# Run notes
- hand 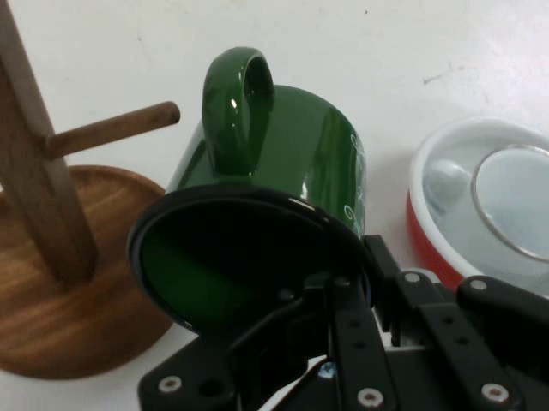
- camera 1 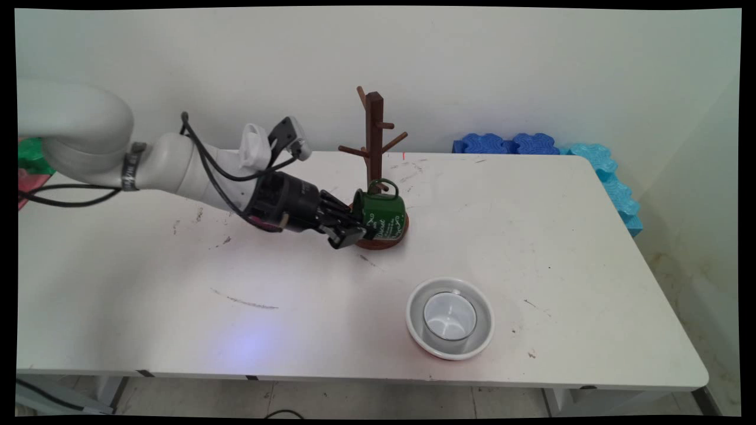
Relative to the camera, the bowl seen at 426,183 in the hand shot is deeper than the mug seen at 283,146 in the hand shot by 17.8 centimeters.
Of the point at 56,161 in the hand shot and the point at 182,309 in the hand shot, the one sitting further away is the point at 56,161 in the hand shot.
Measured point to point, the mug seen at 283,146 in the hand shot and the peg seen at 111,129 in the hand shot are 9.6 centimeters apart.
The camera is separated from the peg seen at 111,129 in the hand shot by 23.2 centimeters.
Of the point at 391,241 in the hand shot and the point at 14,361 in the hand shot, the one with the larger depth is the point at 391,241 in the hand shot.
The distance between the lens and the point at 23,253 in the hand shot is 34.7 centimeters.
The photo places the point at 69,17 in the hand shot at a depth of 46.2 centimeters.
